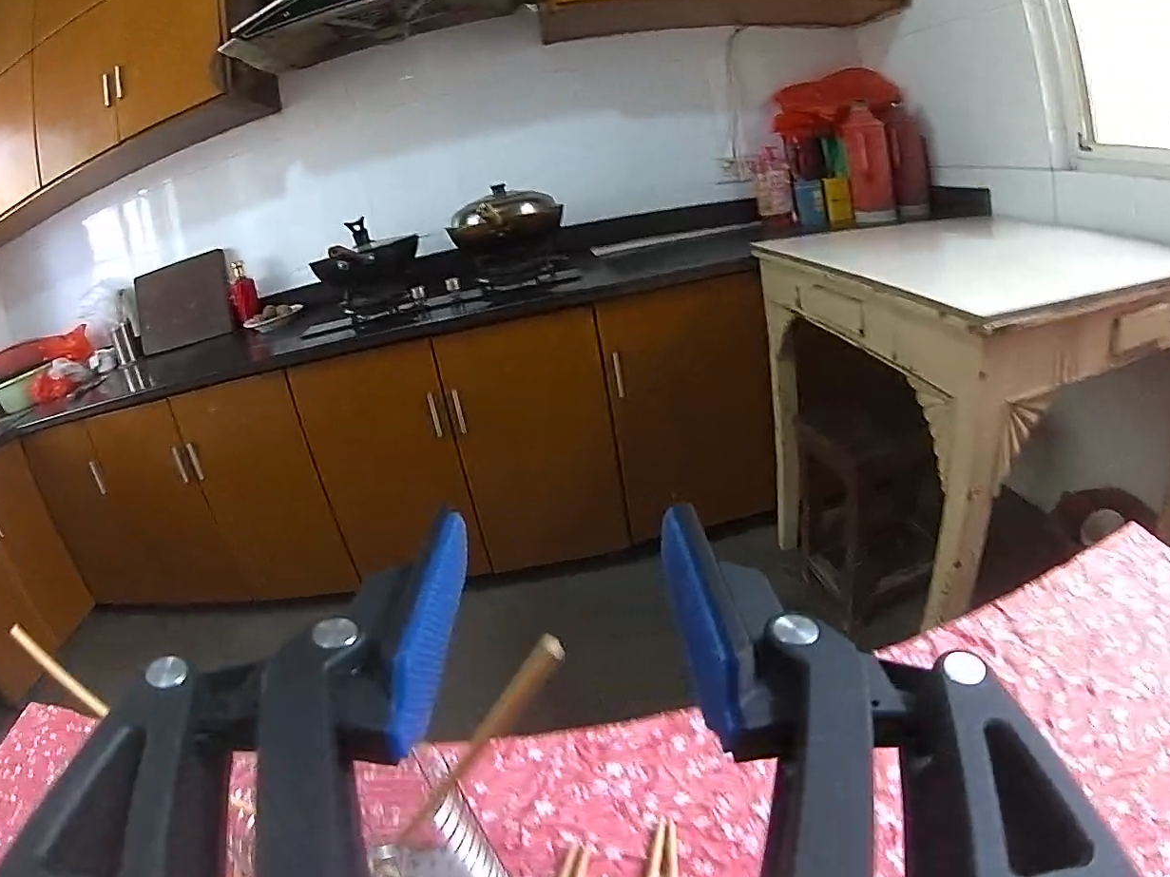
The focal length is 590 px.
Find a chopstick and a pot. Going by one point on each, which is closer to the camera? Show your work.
Chopstick: pixel (538, 675), depth ≈ 18.9 cm
Pot: pixel (501, 220), depth ≈ 139.5 cm
Comparison: 18.9 < 139.5
Answer: chopstick
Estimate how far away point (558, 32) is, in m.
1.490
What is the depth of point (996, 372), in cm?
53.4
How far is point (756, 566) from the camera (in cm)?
137.1
